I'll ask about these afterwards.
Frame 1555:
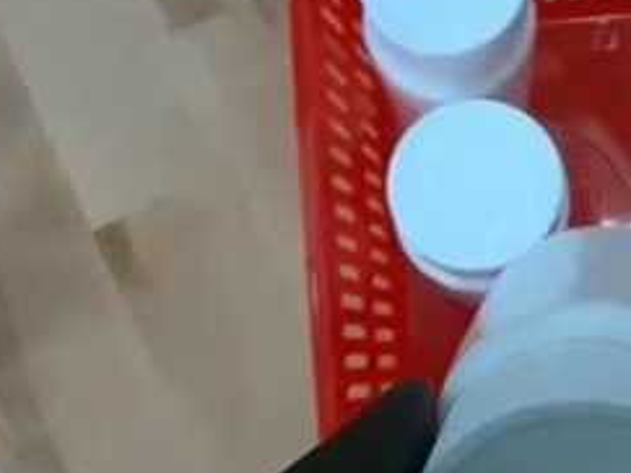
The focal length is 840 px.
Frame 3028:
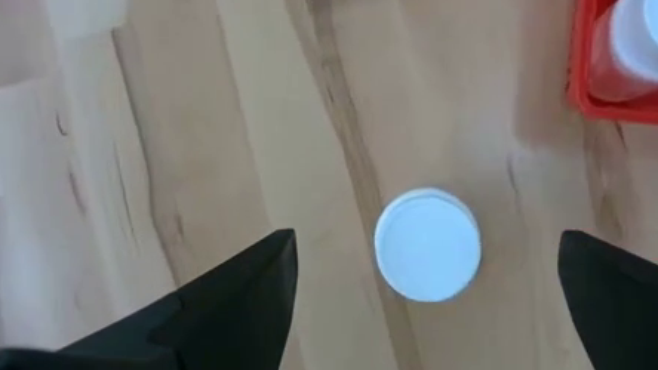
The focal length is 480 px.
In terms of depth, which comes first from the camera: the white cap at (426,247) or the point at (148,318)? the point at (148,318)
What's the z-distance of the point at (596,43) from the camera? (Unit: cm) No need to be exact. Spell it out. eighteen centimetres
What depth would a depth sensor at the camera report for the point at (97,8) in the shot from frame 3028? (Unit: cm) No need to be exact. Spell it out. twenty-six centimetres
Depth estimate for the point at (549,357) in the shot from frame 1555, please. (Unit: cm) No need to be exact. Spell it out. eight centimetres
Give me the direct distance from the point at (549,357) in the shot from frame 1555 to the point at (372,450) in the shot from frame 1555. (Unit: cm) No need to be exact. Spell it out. two centimetres
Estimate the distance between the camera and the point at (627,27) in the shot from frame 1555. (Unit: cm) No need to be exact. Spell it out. twenty-four centimetres
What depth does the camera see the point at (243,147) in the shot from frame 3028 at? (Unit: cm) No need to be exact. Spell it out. twenty-five centimetres
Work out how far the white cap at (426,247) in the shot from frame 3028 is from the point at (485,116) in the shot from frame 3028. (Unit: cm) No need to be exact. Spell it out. nine centimetres
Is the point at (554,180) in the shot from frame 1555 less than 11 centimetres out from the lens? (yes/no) no
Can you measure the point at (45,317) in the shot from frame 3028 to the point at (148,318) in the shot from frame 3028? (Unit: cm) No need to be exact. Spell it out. twenty-three centimetres
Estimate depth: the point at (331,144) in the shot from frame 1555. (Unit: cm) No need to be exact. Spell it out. twenty centimetres
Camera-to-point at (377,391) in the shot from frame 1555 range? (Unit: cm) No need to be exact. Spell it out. twenty-one centimetres
